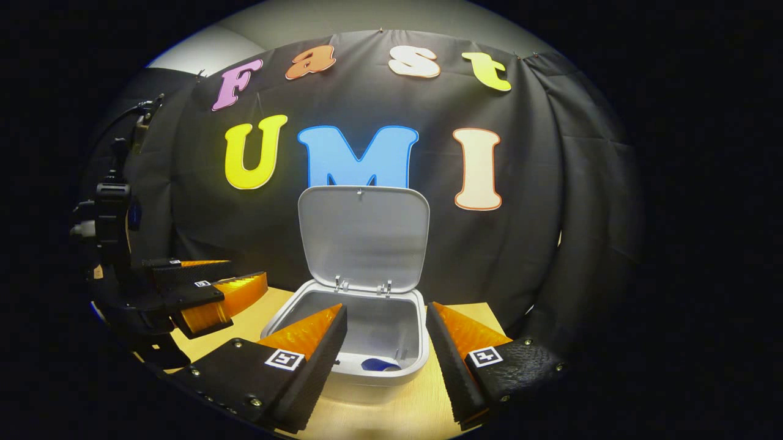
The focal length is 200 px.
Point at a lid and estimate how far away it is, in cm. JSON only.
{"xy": [363, 222], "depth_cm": 26.3}
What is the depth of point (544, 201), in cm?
53.1
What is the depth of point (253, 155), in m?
0.497
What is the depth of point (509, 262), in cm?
59.8
